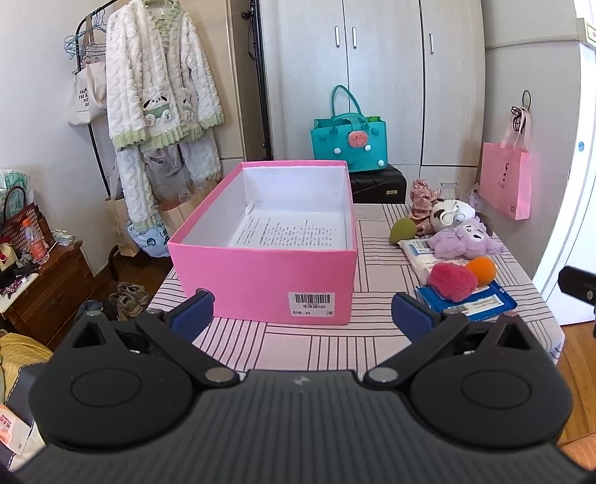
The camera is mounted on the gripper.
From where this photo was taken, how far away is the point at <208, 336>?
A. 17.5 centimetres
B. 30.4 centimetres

B

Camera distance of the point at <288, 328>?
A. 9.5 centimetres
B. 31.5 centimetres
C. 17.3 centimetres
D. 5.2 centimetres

B

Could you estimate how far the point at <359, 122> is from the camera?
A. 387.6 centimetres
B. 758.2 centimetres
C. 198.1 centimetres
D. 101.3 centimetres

D

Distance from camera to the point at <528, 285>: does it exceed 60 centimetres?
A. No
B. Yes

A

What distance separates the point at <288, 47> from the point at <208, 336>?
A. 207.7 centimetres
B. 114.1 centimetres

B

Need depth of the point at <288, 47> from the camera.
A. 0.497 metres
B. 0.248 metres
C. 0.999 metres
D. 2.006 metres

C

